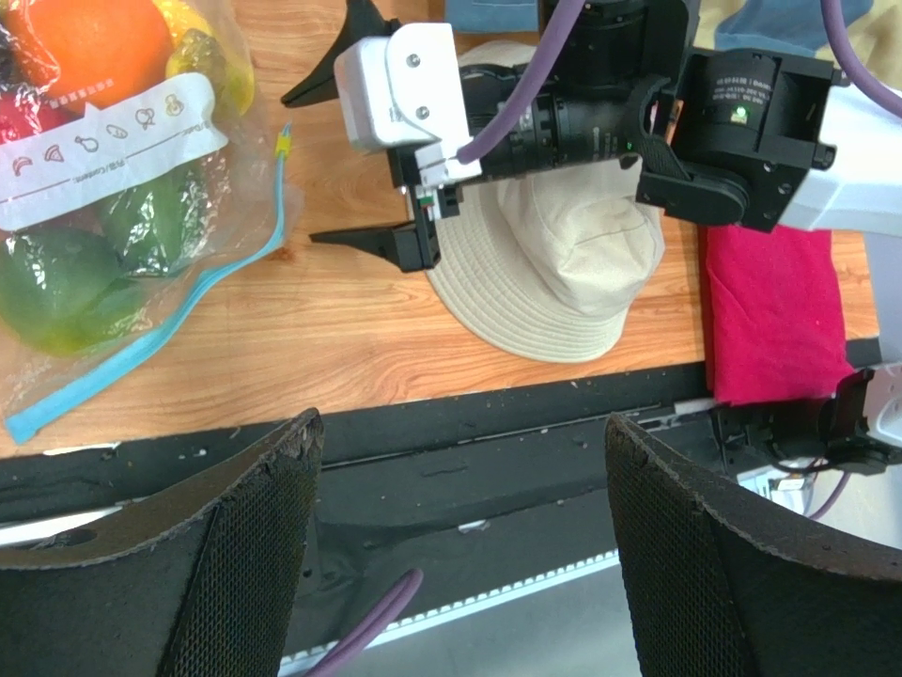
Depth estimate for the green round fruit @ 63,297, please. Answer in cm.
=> The green round fruit @ 63,297 sits about 30.3 cm away.
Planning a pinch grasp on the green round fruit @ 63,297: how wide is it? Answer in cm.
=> It's about 6.4 cm across.
